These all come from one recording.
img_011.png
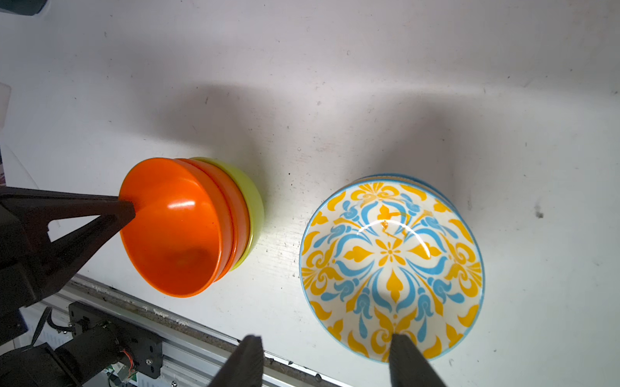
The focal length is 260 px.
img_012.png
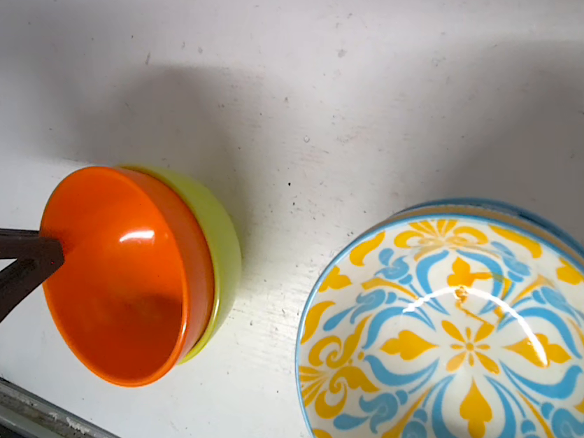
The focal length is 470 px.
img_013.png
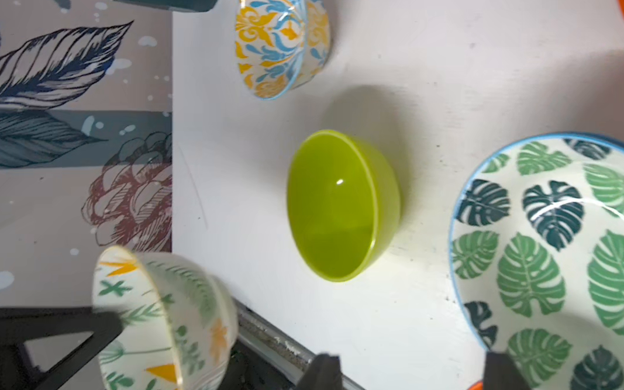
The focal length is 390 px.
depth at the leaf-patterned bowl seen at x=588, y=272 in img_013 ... 19.2 centimeters
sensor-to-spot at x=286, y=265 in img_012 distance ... 29.3 centimeters
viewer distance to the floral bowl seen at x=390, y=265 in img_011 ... 21.2 centimeters
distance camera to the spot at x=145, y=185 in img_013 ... 77.8 centimeters
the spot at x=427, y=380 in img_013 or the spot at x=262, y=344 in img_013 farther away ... the spot at x=262, y=344 in img_013
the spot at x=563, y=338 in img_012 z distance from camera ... 17.6 centimeters
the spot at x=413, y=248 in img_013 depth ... 32.3 centimeters
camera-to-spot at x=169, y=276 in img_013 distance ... 26.4 centimeters
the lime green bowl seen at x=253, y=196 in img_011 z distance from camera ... 27.2 centimeters
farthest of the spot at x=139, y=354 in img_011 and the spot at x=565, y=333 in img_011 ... the spot at x=139, y=354 in img_011
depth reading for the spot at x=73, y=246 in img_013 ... 73.9 centimeters
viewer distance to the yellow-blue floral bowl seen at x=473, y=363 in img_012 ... 19.9 centimeters
